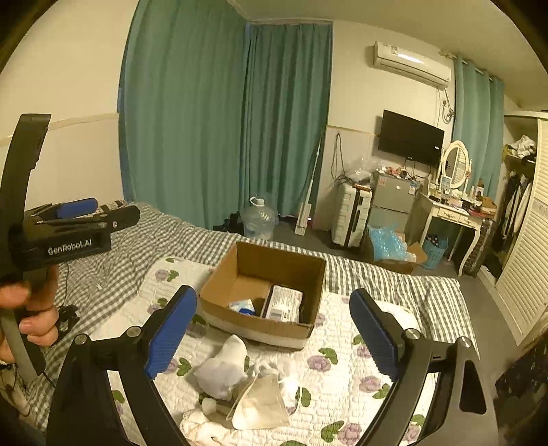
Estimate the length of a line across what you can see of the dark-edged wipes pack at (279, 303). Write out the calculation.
True span ≈ 7.0 cm
Endpoints: (266, 300), (299, 308)
Span in pixels = √((299 - 266)² + (308 - 300)²) = 34 px
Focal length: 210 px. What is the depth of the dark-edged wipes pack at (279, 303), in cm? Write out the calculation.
Distance from the camera = focal length · true span / span in pixels = 210 · 7.0 / 34 = 43.2 cm
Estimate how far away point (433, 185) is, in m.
1.678
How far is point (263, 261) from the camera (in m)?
0.517
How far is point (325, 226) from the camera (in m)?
2.392
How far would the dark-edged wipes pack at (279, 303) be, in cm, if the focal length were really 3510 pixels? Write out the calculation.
Distance from the camera = focal length · true span / span in pixels = 3510 · 7.0 / 34 = 722.6 cm
